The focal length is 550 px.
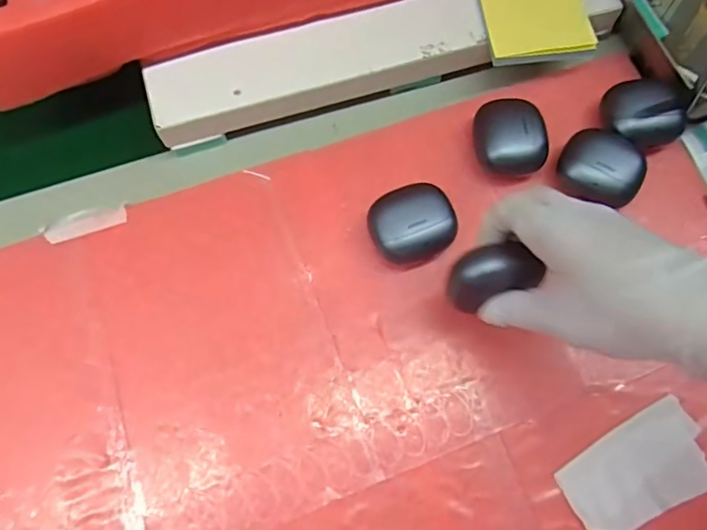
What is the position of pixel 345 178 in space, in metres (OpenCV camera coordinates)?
(-0.006, -0.063, 0.401)

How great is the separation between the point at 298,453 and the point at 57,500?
5.77 inches

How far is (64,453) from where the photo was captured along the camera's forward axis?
35.1cm

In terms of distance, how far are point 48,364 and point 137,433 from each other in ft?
0.26

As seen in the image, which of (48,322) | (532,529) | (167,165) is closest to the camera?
(532,529)

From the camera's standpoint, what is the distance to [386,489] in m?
0.34

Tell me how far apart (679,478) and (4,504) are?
41.3 cm

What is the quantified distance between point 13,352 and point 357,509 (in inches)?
9.69

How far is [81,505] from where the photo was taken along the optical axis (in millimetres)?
340

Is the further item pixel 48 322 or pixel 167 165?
pixel 167 165

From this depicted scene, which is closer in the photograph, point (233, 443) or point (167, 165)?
point (233, 443)

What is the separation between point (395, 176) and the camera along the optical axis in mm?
401

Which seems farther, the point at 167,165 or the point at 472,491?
the point at 167,165

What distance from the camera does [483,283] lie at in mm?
304

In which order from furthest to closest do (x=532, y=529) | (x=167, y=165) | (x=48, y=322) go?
1. (x=167, y=165)
2. (x=48, y=322)
3. (x=532, y=529)

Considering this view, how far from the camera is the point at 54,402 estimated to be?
0.36m

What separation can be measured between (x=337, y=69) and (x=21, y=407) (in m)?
0.31

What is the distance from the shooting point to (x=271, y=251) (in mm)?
385

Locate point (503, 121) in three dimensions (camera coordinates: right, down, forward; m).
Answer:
(0.107, -0.102, 0.385)

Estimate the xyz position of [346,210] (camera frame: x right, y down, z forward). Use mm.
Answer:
(-5, -39, 394)

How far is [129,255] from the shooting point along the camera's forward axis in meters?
0.39

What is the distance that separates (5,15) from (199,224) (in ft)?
0.54

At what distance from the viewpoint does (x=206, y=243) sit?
389mm
